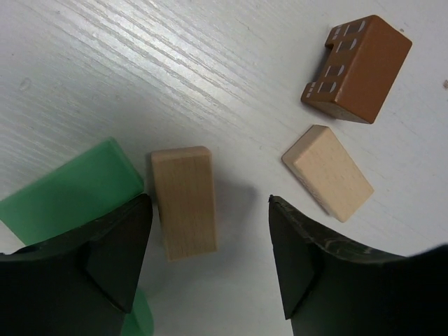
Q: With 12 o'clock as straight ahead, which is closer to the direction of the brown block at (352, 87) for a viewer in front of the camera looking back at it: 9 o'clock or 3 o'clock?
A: 9 o'clock
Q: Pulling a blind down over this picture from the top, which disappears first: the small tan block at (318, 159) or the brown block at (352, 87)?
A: the brown block
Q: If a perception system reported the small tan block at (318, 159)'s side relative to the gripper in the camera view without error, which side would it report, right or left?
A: right
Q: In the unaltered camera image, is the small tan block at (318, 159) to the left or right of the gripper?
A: right
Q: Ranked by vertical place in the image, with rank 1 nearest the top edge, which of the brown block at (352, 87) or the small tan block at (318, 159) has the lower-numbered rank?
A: the brown block
